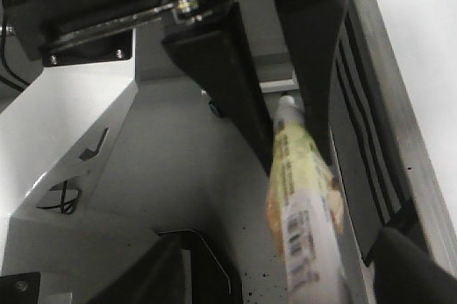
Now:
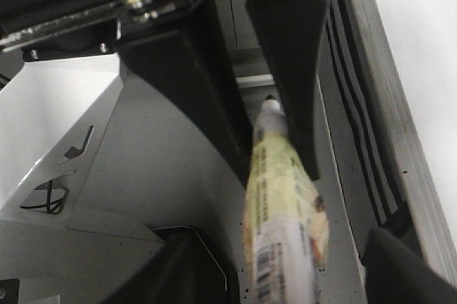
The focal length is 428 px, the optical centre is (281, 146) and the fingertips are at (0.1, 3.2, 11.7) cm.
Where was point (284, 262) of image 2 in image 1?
[311, 225]
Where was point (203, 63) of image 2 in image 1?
[238, 59]
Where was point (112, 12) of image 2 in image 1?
[157, 16]
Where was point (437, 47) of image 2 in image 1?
[438, 52]
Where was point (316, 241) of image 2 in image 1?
[334, 213]
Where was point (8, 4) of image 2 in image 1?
[72, 9]
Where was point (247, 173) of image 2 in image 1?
[271, 159]
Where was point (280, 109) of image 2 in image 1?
[296, 103]
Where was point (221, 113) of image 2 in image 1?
[253, 104]
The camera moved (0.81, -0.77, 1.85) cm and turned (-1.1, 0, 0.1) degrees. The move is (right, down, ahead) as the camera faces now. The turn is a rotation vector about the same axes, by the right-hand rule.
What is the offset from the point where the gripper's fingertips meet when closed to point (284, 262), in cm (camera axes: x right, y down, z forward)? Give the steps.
Match in image 1: (311, 225)
Lens distortion: small
With the camera's turn undone = (311, 225) rotated by (1.1, 0, -0.1) degrees = (311, 216)
Disparity in y = 216 - 262 = -46 px
Pixels from centre = 216 - 146 = 70 px
Depth = (focal length * move down - pixels from centre * move ahead) / disparity = (428 * (-0.77) - 70 * 1.85) / (-46) = (-329.56 - 129.5) / (-46) = -459.06 / (-46) = 10.0 cm
Right of the camera = (x - centre x) * depth / focal length = (284 - 281) * 10.0 / 428 = 0.1 cm
Down from the camera = (y - centre y) * depth / focal length = (262 - 146) * 10.0 / 428 = 2.7 cm
From the fingertips = (right, down, depth) - fingertips = (0.1, 2.7, 10.0) - (0.1, 3.2, 11.7) = (0.0, -0.5, -1.7) cm
If I closed now, would that point be between the fingertips? maybe
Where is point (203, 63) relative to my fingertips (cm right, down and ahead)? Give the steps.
Match in image 1: (238, 59)
Lens distortion: small
With the camera's turn undone = (238, 59) rotated by (1.1, 0, -0.1) degrees = (238, 50)
Disparity in x = 238 - 203 = 35 px
Pixels from centre = 238 - 281 = -43 px
Depth = (focal length * move right - pixels from centre * move ahead) / disparity = (428 * 0.81 - (-43) * 1.85) / 35 = (346.68 - (-79.55)) / 35 = 426.23 / 35 = 12.2 cm
Right of the camera = (x - centre x) * depth / focal length = (203 - 281) * 12.2 / 428 = -2.2 cm
Down from the camera = (y - centre y) * depth / focal length = (63 - 146) * 12.2 / 428 = -2.4 cm
From the fingertips = (right, down, depth) - fingertips = (-2.2, -2.4, 12.2) - (0.1, 3.2, 11.7) = (-2.3, -5.6, 0.5) cm
If I closed now, would that point be between the fingertips? no
